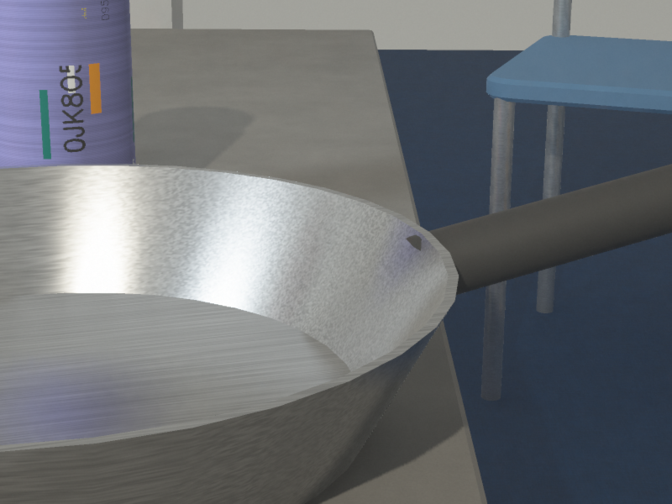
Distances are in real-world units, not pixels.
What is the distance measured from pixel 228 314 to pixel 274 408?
0.174m

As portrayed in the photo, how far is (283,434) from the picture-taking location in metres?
0.309

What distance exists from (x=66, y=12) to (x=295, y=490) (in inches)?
10.41

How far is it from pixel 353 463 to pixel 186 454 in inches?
3.55

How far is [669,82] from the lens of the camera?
1766 mm

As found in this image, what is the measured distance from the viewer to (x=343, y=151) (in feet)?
2.363

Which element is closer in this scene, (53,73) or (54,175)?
(54,175)

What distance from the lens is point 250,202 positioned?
0.484m

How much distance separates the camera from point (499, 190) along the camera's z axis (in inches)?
72.01

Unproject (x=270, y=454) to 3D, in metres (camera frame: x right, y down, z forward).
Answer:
(-0.015, 0.046, 0.312)

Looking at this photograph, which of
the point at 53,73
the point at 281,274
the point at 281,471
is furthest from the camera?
the point at 53,73

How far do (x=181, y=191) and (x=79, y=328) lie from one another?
68 millimetres

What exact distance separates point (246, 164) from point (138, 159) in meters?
0.057

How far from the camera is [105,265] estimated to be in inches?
19.34

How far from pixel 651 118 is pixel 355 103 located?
3028mm

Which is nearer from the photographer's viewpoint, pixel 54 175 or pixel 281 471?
pixel 281 471

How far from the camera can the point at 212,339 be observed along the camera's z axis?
1.463ft

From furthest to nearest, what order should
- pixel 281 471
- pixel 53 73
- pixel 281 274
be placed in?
pixel 53 73 → pixel 281 274 → pixel 281 471

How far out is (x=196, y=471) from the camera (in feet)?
0.984

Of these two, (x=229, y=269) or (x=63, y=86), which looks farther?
(x=63, y=86)

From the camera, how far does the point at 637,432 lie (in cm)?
182.9

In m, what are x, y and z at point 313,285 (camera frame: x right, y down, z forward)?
(-0.007, 0.011, 0.457)

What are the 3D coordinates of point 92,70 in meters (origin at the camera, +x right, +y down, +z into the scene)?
(-0.097, -0.072, 0.541)
